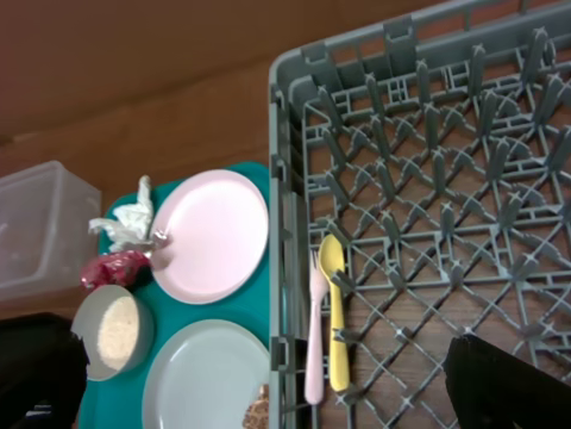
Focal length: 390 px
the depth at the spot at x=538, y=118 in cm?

40.9 cm

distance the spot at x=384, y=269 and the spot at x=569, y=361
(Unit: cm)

17.1 cm

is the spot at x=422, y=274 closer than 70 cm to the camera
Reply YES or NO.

YES

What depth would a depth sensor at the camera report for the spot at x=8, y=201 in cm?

65.6 cm

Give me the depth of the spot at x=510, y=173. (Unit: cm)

40.8 cm

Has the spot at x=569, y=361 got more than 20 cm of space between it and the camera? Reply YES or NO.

YES

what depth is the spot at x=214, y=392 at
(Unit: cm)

45.4 cm

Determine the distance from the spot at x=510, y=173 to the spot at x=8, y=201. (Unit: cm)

76.5 cm

